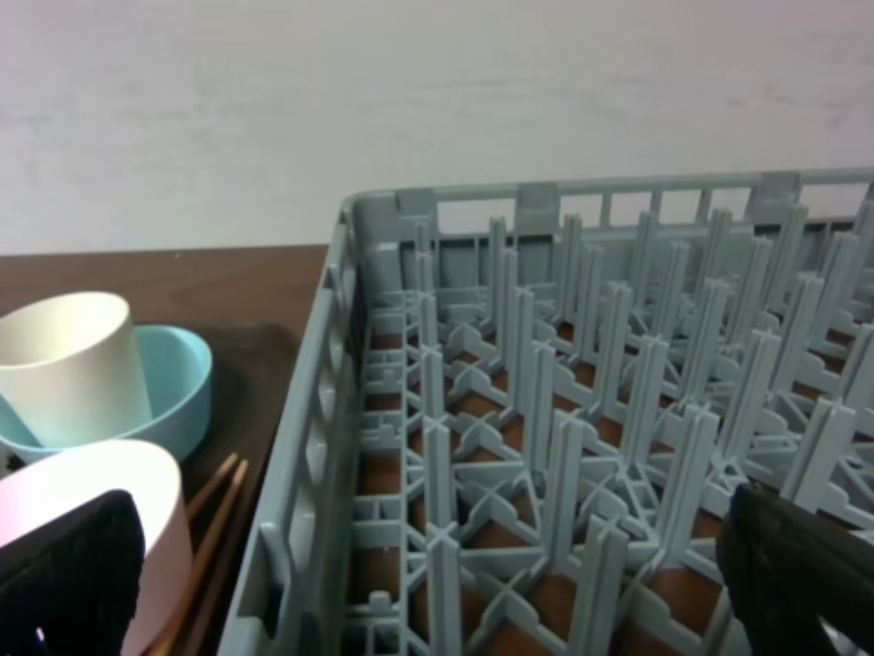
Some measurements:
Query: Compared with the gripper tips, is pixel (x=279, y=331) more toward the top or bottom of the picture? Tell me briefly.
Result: Pixel (x=279, y=331) is nearer the top of the picture than the gripper tips.
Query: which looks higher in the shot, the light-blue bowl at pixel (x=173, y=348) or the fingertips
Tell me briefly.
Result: The light-blue bowl at pixel (x=173, y=348) is higher in the shot.
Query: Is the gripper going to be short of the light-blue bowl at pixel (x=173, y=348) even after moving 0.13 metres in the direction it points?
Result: Yep.
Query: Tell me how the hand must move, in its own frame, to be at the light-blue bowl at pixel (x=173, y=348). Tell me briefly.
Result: Shift 0.159 metres left, 0.098 metres down and 0.262 metres forward.
